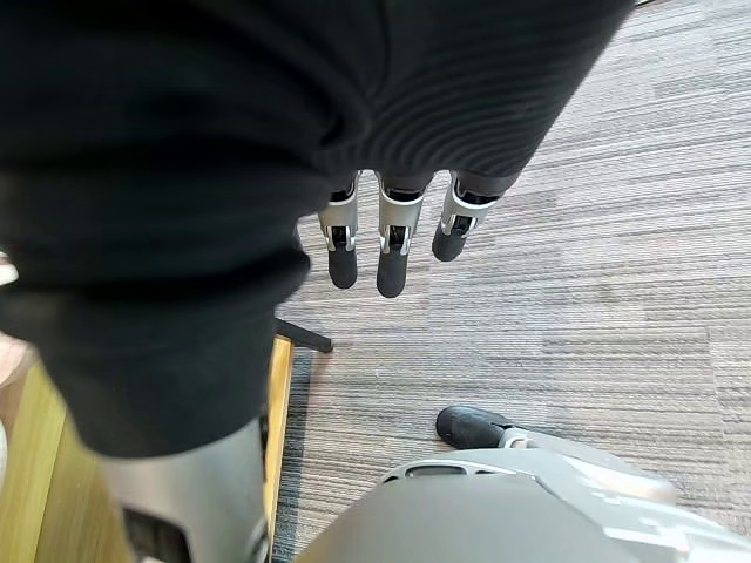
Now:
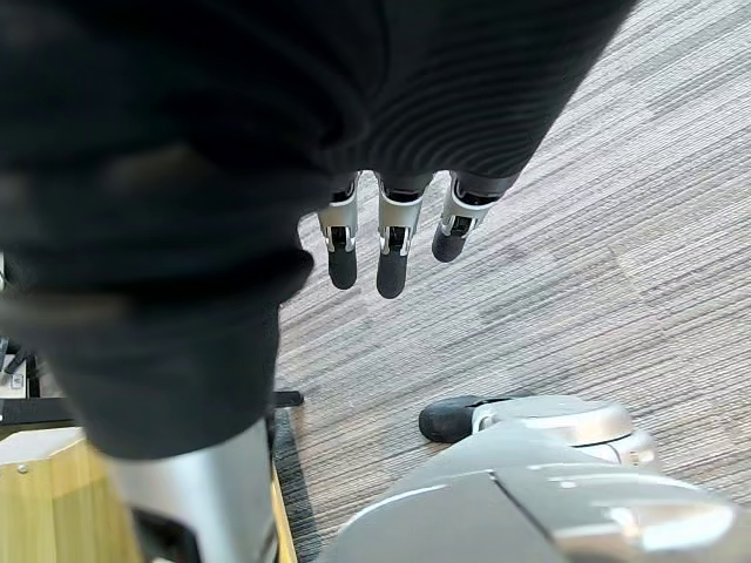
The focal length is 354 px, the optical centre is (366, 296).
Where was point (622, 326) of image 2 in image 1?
[684, 412]
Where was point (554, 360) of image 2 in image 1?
[599, 416]
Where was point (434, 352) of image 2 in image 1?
[479, 358]
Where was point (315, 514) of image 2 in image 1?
[304, 457]
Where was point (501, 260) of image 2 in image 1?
[587, 298]
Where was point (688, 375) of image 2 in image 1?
[727, 486]
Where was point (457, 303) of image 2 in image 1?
[522, 321]
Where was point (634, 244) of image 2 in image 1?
[733, 338]
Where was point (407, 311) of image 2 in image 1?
[467, 309]
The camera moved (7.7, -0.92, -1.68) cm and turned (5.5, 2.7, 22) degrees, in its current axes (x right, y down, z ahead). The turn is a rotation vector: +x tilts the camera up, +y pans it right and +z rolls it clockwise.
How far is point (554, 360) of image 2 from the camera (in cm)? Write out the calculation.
Same point in image 1: (599, 416)
Lens distortion: small
Without the rotation = (599, 416) rotated by (-5.5, -2.7, -22) degrees = (615, 356)
Parallax in x = 615 − 554 = 61 px
Pixels from centre = 615 − 366 = 249 px
Depth = (focal length × move right − pixels from centre × move ahead) / parallax = (354 × 7.7 − 249 × (-1.68)) / 61 = (2725.8 − (-418.32)) / 61 = 3144.12 / 61 = 51.5 cm
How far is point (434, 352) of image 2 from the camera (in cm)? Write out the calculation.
Same point in image 1: (479, 358)
Lens distortion: small
Without the rotation = (479, 358) rotated by (-5.5, -2.7, -22) degrees = (484, 347)
Parallax in x = 484 − 434 = 50 px
Pixels from centre = 484 − 366 = 118 px
Depth = (focal length × move right − pixels from centre × move ahead) / parallax = (354 × 7.7 − 118 × (-1.68)) / 50 = (2725.8 − (-198.24)) / 50 = 2924.04 / 50 = 58.5 cm
